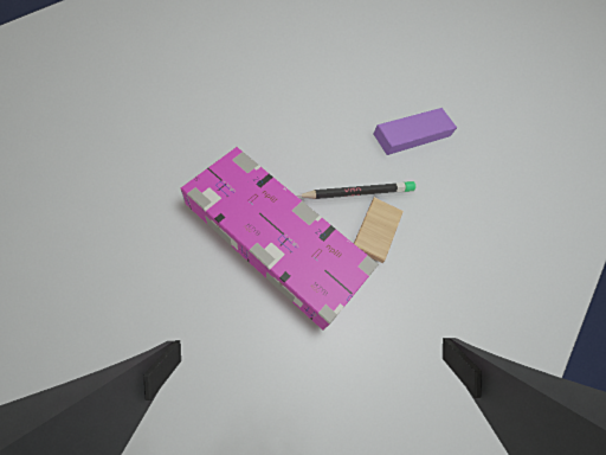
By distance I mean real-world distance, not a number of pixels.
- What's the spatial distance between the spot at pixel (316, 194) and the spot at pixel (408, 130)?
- 0.129 meters
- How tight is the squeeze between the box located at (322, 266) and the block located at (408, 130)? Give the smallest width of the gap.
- 0.121 meters
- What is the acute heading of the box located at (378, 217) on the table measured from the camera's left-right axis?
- 65 degrees
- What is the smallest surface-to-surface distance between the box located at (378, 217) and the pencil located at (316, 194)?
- 0.004 meters
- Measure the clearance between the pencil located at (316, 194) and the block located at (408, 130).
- 0.037 meters
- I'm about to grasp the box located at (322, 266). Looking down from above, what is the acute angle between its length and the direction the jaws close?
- 42 degrees
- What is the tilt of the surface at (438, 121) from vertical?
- 90 degrees
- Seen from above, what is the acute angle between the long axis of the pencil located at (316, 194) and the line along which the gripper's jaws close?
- 10 degrees
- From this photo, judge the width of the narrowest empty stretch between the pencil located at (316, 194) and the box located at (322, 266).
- 0.012 meters
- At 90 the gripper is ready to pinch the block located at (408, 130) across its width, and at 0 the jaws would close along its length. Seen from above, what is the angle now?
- 24 degrees
